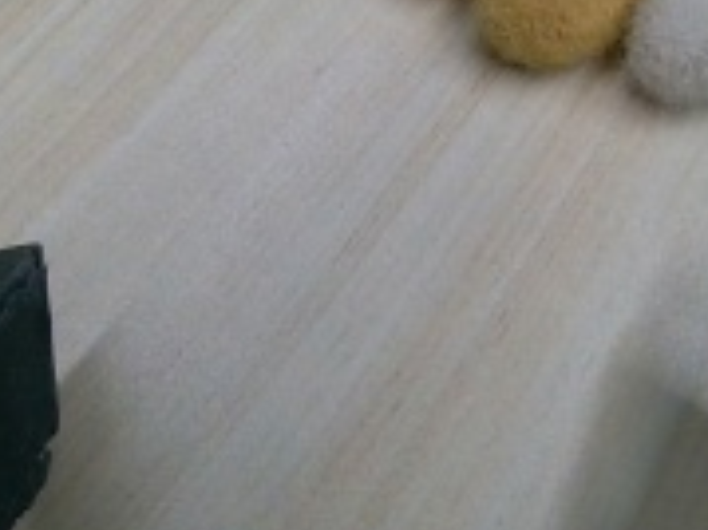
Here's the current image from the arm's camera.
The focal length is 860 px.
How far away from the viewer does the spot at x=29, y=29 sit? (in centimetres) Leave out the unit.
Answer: 12.8
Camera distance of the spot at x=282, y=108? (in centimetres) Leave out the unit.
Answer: 12.4
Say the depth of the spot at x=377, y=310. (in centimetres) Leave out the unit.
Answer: 11.0
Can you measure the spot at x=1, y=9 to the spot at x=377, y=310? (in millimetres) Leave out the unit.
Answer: 76
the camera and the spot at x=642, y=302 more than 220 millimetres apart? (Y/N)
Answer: N
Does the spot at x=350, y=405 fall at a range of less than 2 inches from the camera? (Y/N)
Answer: N
